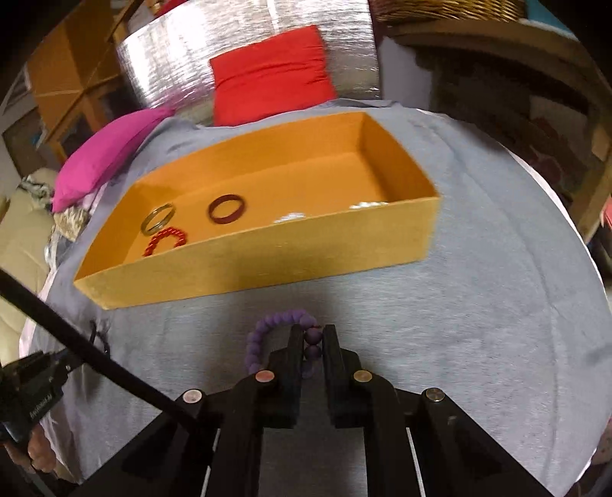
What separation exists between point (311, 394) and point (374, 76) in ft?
3.237

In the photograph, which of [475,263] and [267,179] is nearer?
[475,263]

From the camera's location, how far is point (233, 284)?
17.9 centimetres

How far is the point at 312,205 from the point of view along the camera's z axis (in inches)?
9.09

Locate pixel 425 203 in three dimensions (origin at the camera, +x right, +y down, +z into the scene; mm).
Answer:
(69, -40, 125)

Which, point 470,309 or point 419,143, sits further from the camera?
point 419,143

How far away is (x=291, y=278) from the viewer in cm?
17.8

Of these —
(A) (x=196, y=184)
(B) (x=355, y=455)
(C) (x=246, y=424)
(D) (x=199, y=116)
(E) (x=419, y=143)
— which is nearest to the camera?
(C) (x=246, y=424)

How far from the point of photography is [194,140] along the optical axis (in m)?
0.487

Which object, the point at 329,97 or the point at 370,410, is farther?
the point at 329,97

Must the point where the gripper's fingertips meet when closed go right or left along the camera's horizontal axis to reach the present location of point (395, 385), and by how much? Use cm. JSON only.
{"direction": "right", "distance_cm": 5.1}

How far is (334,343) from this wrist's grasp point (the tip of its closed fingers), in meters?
0.037

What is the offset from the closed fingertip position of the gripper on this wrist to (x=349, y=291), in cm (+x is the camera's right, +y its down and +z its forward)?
(2.7, -2.0, 4.1)

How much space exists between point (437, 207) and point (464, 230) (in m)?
0.085

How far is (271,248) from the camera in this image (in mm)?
149

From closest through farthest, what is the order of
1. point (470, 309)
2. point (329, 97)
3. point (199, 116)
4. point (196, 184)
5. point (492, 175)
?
1. point (470, 309)
2. point (492, 175)
3. point (196, 184)
4. point (329, 97)
5. point (199, 116)

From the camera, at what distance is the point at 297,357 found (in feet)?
0.281

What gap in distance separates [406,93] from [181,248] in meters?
1.018

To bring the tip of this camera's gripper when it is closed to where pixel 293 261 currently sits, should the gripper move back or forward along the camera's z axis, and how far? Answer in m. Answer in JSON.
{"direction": "forward", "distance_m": 0.032}

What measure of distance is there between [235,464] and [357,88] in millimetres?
1011

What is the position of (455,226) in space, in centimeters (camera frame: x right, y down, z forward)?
(13.6, -4.0, 18.7)

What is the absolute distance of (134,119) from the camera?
429mm

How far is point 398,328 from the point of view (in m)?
0.147

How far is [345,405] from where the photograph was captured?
6.4 cm

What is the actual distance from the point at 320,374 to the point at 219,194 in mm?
258

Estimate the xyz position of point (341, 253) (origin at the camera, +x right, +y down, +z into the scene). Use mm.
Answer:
(21, -11, 157)

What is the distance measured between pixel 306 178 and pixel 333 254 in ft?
0.488
